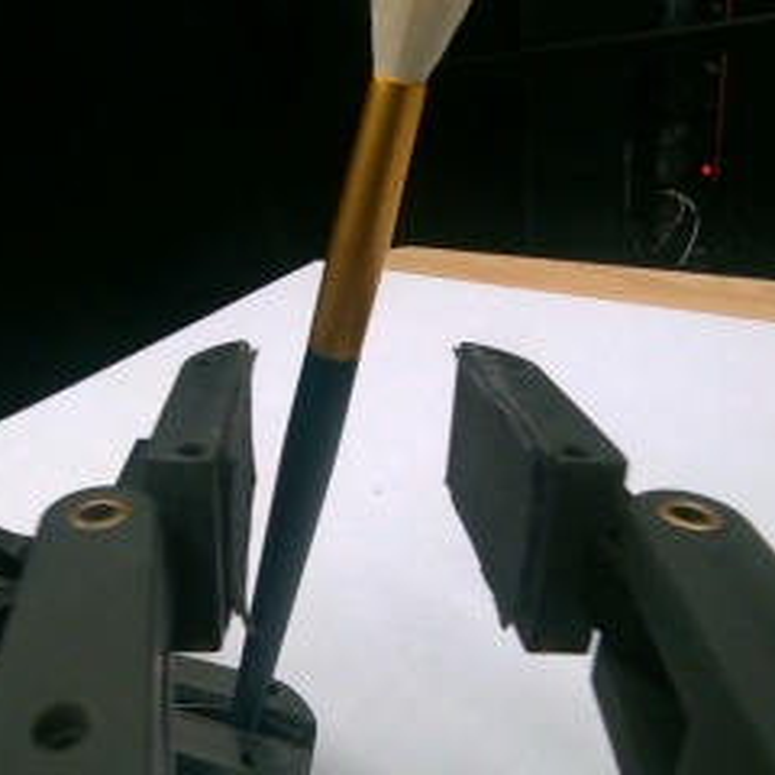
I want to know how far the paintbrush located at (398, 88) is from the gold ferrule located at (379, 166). 0.9 cm
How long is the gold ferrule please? 3.4 cm
